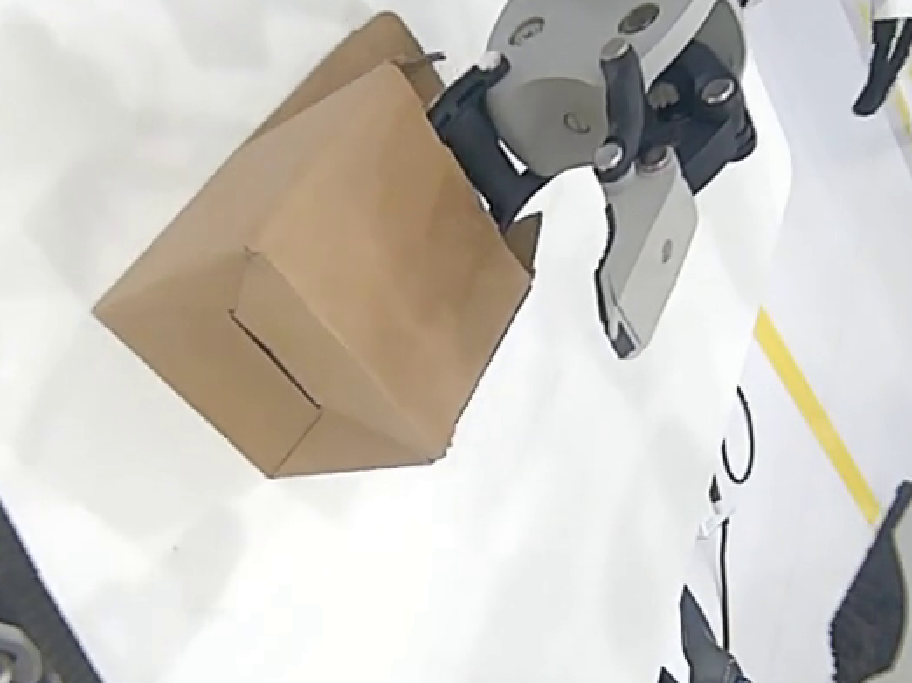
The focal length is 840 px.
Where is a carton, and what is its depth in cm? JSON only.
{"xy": [322, 289], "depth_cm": 21.0}
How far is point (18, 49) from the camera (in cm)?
23.5
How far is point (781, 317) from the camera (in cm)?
209.5
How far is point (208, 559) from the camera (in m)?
0.268
